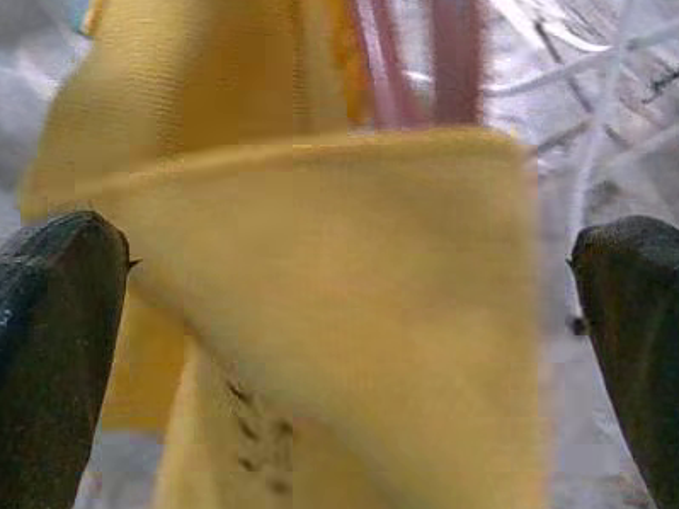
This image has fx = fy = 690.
**Question:** Distance to the surface at [87, 235] exceeds distance to the surface at [21, 375] by how much, in cm? Roughly is fine.
**Answer:** It's 2 centimetres farther away.

**Question:** What is the distance between the camera and the surface at [67, 438], in cm? Roughly is fine.
**Answer:** About 8 centimetres from the camera.

**Question:** Depth reading at the surface at [589, 135], in cm? Roughly is fine.
**Answer:** 105 centimetres, roughly.

**Question:** Please tell me the depth of the surface at [639, 436] as seen from the camera. [cm] Roughly is fine.
**Answer:** Looks like 9 centimetres.

**Question:** How far away does the surface at [72, 377] sit from the point where this was shot, in cm? Roughly is fine.
**Answer:** The surface at [72, 377] sits about 8 centimetres away.

**Question:** distance from camera to the surface at [92, 377], in cm? Roughly is fine.
**Answer:** I'd say 9 centimetres.

**Question:** Please compute the straight-line distance between the surface at [72, 377] and the surface at [87, 235]. [cm] Roughly is fine.
**Answer:** It comes to 2 centimetres.

